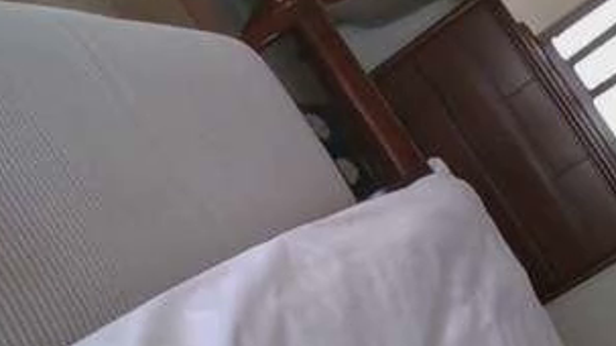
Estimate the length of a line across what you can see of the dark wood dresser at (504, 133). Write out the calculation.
Real span ≈ 112.8 cm
Edge pixels: (433, 29), (598, 269)
Span in pixels = √((598 - 433)² + (269 - 29)²) = 291 px
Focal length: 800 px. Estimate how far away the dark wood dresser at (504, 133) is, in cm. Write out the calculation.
Distance from the camera = focal length · real span / span in pixels = 800 · 112.8 / 291 = 310.1 cm
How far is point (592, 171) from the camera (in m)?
3.052
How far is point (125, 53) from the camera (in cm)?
111.2
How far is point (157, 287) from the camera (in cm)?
87.0
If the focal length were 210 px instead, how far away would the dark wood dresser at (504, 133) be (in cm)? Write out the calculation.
Distance from the camera = focal length · real span / span in pixels = 210 · 112.8 / 291 = 81.4 cm
